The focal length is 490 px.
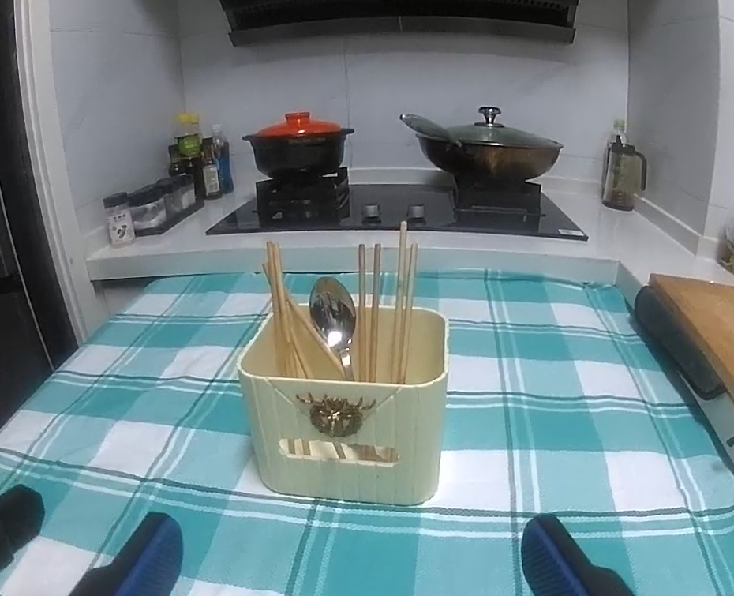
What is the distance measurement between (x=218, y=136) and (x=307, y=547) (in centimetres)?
120.4

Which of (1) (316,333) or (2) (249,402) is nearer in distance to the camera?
(2) (249,402)

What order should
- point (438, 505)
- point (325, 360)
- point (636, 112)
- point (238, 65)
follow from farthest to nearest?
point (238, 65) > point (636, 112) > point (325, 360) > point (438, 505)

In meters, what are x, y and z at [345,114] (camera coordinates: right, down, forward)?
(-0.056, -0.515, 1.289)

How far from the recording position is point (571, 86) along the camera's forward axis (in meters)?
1.167

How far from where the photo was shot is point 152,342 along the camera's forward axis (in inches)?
25.97

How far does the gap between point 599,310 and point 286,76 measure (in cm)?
102.5

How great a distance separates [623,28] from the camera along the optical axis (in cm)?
106.8

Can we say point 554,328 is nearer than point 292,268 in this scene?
Yes

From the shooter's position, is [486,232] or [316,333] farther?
[486,232]

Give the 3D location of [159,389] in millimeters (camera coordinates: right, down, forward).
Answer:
(-253, 106, 547)

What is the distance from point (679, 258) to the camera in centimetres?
79.9

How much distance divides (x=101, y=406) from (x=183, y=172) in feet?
2.802

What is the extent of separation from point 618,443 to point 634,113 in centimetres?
105.7

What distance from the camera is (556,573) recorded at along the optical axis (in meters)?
0.092

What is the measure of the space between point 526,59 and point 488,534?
1220 mm

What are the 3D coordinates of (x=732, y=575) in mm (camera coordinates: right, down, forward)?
(311, 211, 267)

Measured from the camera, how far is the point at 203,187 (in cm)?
126.0

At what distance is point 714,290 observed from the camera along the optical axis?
608 mm

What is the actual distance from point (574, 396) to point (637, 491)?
0.152 meters

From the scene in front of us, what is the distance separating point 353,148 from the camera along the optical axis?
1.328 m

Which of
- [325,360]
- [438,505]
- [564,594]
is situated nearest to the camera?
[564,594]

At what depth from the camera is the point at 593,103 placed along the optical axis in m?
1.174
